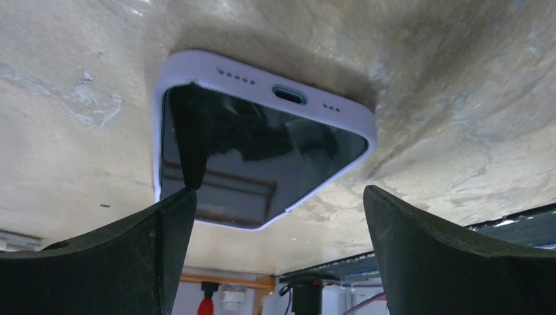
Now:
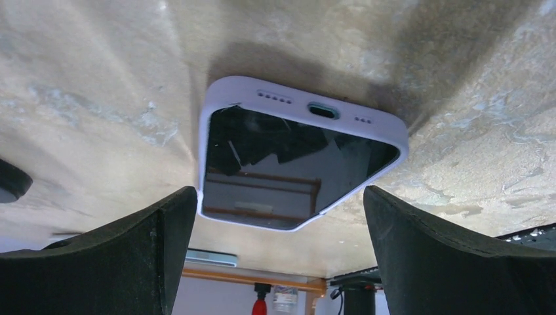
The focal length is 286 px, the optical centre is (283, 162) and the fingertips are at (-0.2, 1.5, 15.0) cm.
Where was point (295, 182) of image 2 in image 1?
[250, 183]
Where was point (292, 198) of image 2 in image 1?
[246, 199]
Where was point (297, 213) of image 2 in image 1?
[250, 214]
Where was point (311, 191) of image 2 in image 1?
[266, 192]
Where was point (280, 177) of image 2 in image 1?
[236, 176]
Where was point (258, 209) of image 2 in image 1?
[210, 209]
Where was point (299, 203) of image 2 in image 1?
[254, 204]
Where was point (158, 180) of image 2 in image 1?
[95, 168]
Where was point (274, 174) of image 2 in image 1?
[230, 172]
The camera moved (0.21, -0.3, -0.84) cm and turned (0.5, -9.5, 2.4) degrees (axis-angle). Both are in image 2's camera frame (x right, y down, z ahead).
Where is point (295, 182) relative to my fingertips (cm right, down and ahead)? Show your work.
Same point in image 1: (250, 183)
Lens distortion: small
Corrected for the turn = (250, 183) rotated by (-0.5, 9.5, -2.4) degrees = (299, 186)
Disparity in x = 299 − 295 = 4 px, too small to triangulate
Estimated depth ≈ 14.6 cm
Right of the camera = (x − centre x) × depth / focal length = (295 − 283) × 14.6 / 286 = 0.6 cm
Down from the camera = (y − centre y) × depth / focal length = (182 − 162) × 14.6 / 286 = 1.0 cm
Offset = (right, down, depth) − fingertips = (0.6, 1.0, 14.6) − (-0.2, 1.5, 15.0) = (0.8, -0.5, -0.4) cm
Between the fingers? yes
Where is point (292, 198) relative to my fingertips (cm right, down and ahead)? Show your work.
Same point in image 1: (246, 199)
Lens distortion: small
Corrected for the turn = (246, 199) rotated by (-0.5, 9.5, -2.4) degrees = (295, 202)
Disparity in y = 202 − 198 = 4 px, too small to triangulate
Estimated depth ≈ 16.6 cm
Right of the camera = (x − centre x) × depth / focal length = (292 − 283) × 16.6 / 286 = 0.5 cm
Down from the camera = (y − centre y) × depth / focal length = (198 − 162) × 16.6 / 286 = 2.1 cm
Offset = (right, down, depth) − fingertips = (0.5, 2.1, 16.6) − (-0.2, 1.5, 15.0) = (0.7, 0.6, 1.6) cm
Between the fingers? maybe
